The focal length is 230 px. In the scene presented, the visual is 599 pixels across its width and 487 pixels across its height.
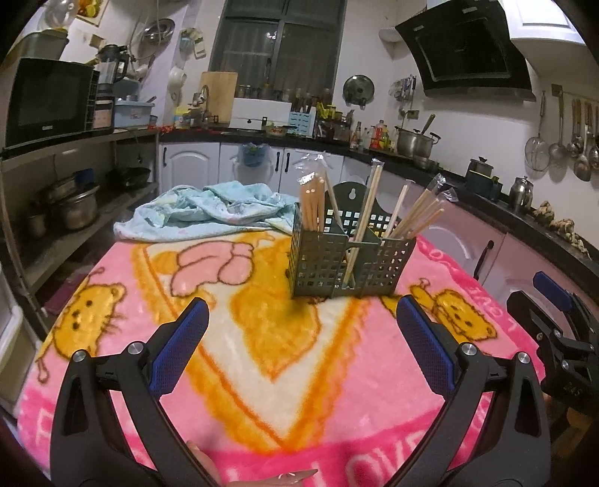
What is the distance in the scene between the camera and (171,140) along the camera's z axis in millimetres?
1226

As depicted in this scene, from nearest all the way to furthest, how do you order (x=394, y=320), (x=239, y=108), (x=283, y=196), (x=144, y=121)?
(x=394, y=320), (x=283, y=196), (x=144, y=121), (x=239, y=108)

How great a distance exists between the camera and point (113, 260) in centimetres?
31.8

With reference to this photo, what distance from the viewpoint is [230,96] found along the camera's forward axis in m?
1.612

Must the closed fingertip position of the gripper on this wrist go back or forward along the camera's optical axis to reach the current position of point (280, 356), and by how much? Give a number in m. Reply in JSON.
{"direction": "forward", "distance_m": 0.103}

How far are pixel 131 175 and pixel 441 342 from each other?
1497 millimetres

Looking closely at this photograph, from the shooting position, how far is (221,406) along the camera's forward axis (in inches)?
6.47

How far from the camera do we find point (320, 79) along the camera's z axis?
176.3 cm

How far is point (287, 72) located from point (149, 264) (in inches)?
82.33

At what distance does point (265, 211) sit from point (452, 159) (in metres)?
1.310

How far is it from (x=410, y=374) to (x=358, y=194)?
0.270 metres

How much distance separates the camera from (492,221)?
461 millimetres

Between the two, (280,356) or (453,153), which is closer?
(280,356)

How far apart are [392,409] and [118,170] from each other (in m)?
1.668

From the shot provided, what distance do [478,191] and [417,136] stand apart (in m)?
0.634

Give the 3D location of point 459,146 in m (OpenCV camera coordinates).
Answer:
(0.996, -0.571, 1.099)

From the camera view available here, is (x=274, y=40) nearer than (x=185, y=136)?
No

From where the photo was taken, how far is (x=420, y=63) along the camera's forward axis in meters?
1.079

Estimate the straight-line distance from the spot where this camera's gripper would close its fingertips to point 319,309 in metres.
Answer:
0.197

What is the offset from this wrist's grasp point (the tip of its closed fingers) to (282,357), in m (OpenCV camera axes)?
(-0.019, 0.098, 0.102)

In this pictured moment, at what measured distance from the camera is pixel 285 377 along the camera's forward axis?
209 mm

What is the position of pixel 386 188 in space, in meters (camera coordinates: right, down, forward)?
(0.413, -0.238, 1.024)

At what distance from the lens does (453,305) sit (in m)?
0.350

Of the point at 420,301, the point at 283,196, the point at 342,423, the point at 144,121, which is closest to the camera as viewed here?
the point at 342,423

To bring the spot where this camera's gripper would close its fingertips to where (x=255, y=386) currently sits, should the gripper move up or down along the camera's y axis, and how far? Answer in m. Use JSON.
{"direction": "down", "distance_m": 0.113}

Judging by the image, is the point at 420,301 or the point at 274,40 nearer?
the point at 420,301

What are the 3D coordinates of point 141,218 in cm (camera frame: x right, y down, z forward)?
(-35.4, -4.4, 42.9)
